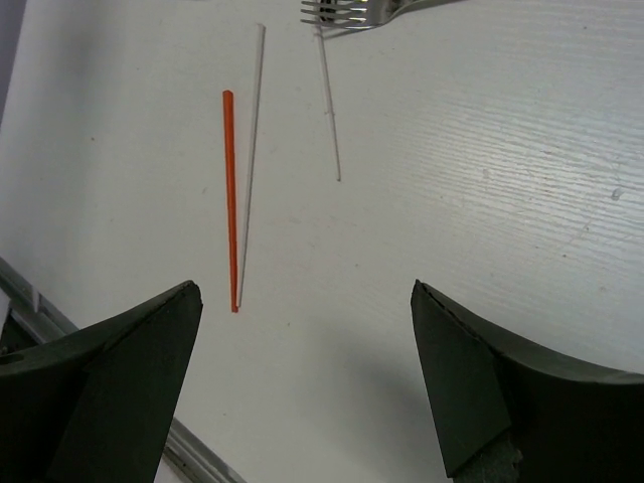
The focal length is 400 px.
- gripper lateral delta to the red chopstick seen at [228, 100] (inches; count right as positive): -3
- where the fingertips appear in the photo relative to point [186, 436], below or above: above
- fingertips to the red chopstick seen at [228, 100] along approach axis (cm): 23
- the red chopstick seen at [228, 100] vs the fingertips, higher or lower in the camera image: higher
